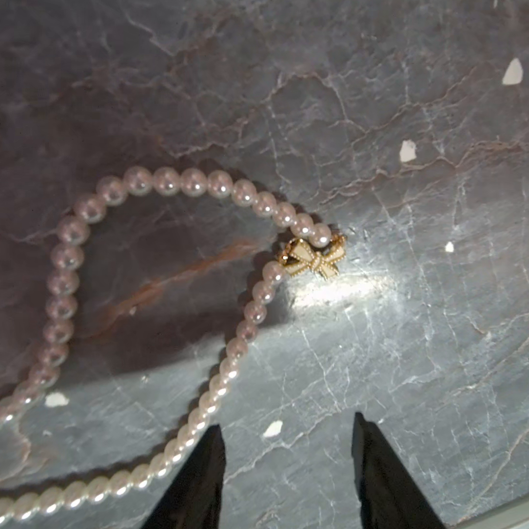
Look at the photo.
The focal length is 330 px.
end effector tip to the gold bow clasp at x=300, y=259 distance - 2.0 inches.
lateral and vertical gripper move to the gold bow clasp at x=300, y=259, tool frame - 0.1 inches to the right, then 1.4 inches up.
